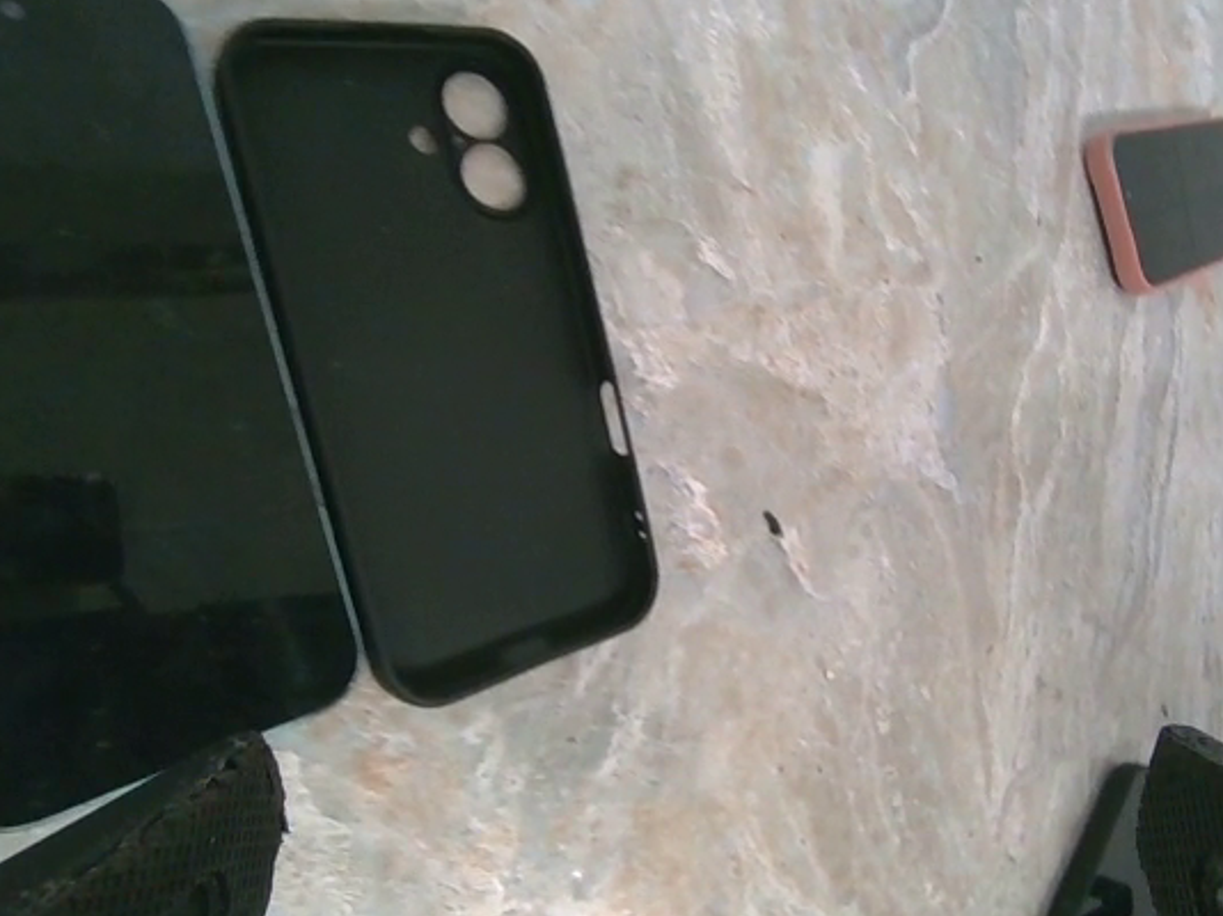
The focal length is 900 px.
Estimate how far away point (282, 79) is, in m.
0.190
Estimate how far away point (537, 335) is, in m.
0.223
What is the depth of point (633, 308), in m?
0.245
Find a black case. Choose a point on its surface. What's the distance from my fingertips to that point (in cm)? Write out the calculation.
Where the fingertips would meet: pixel (710, 780), depth: about 9.6 cm
Black case: pixel (438, 356), depth: about 20.7 cm
Forward = object depth - fingertip depth = 20.7 - 9.6 = 11.1 cm
Right of the fingertips: about -6.1 cm
Down from the fingertips: about -6.0 cm
Straight-line distance = sqrt(forward^2 + right^2 + down^2) = sqrt(11.1^2 + (-6.1)^2 + (-6.0)^2) = 14.0 cm
